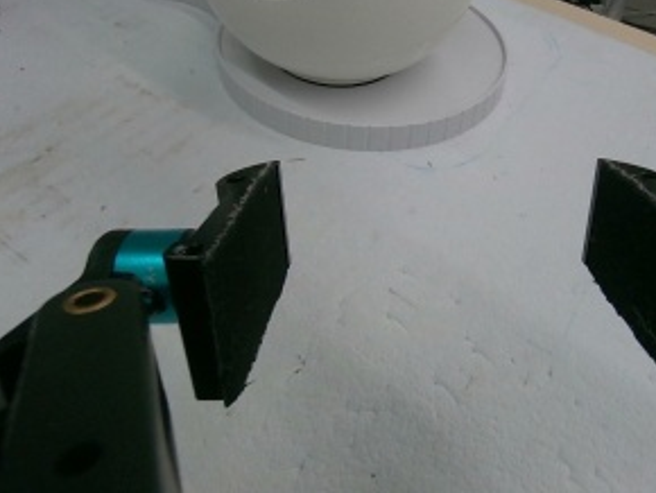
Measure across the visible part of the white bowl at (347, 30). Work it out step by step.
Actual size ≈ 11.0 cm
Edges: (218, 16), (460, 16)
Size in the image = 460 - 218 = 242 px
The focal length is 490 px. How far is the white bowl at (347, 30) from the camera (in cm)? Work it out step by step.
Depth = focal length × actual size / size in the image = 490 × 11.0 / 242 = 22.3 cm
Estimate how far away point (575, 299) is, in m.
0.197
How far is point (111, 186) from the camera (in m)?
0.212
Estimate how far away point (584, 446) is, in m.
0.159
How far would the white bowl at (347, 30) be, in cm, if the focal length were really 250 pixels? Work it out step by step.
Depth = focal length × actual size / size in the image = 250 × 11.0 / 242 = 11.4 cm
